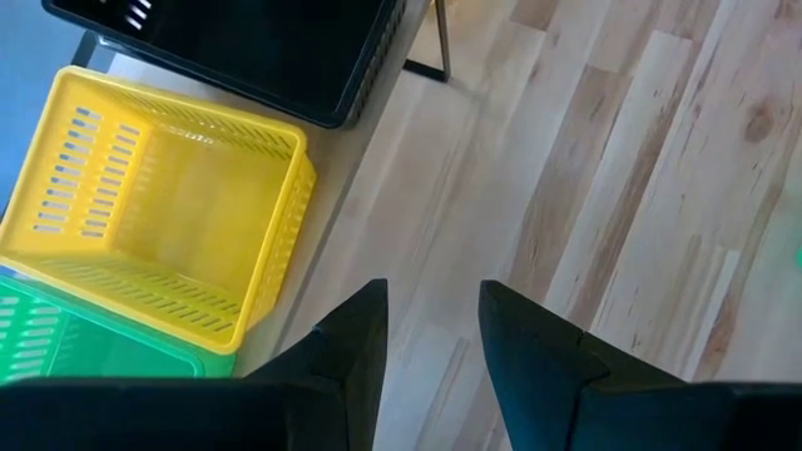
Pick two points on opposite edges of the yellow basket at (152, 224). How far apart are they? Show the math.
Real size ~ 12.3 cm
Edges: (120, 313), (197, 100)
Size in pixels = sqrt((197 - 120)**2 + (313 - 100)**2) = 226 px
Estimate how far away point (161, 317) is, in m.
0.214
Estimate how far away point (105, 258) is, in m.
0.269
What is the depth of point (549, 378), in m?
0.068
